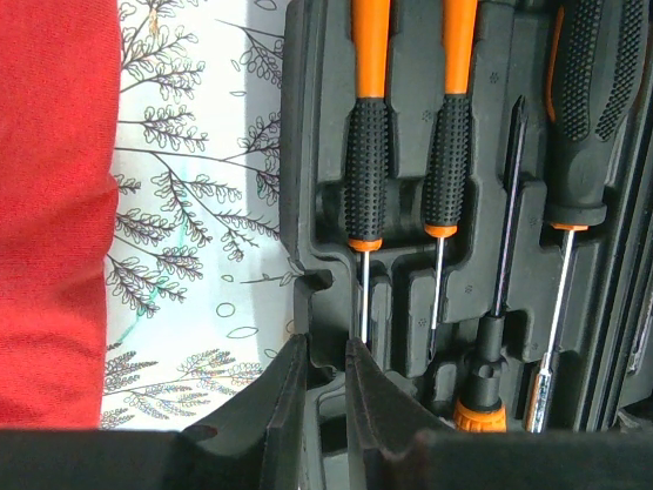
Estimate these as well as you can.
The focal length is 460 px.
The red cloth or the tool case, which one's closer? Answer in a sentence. Out of the tool case and the red cloth, closest to the camera is the red cloth.
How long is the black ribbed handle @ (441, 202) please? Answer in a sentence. The length of the black ribbed handle @ (441, 202) is about 4.1cm.
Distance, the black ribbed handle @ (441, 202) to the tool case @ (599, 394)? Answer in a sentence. As the crow flies, the black ribbed handle @ (441, 202) to the tool case @ (599, 394) is 13.1cm.
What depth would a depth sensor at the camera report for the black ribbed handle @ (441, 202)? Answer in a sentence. The black ribbed handle @ (441, 202) sits 14.9cm from the camera.
